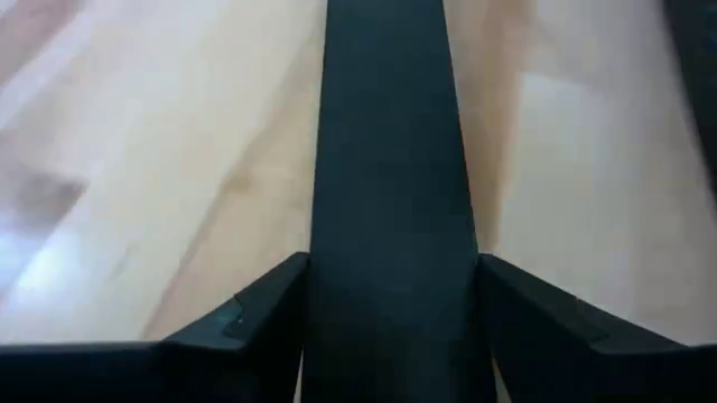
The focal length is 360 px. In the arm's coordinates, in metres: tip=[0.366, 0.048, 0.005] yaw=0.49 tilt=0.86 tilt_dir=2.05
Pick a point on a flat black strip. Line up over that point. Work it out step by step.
Flat black strip: pixel (391, 224)
Going straight down, the gripper lands at: (395, 268)
Error right in the picture: about -0.001 m
Error up in the picture: about 0.012 m
Picture right, in the arm's axes = (cos(yaw), sin(yaw)) = (cos(0.49), sin(0.49)) = (0.882, 0.471)
Picture up, in the arm's axes = (-sin(yaw), cos(yaw)) = (-0.471, 0.882)
Move = error right * picture right + error up * picture up = -0.001 * (0.882, 0.471) + 0.012 * (-0.471, 0.882) = (-0.007, 0.010) m
Target = tip + move = (0.366, 0.048) + (-0.007, 0.010) = (0.359, 0.058) m
Length of the move = sqrt((-0.007)^2 + 0.010^2) = 0.012 m
Lined up to begin with (within 0.02 m)? 0.012 < 0.02, so yes
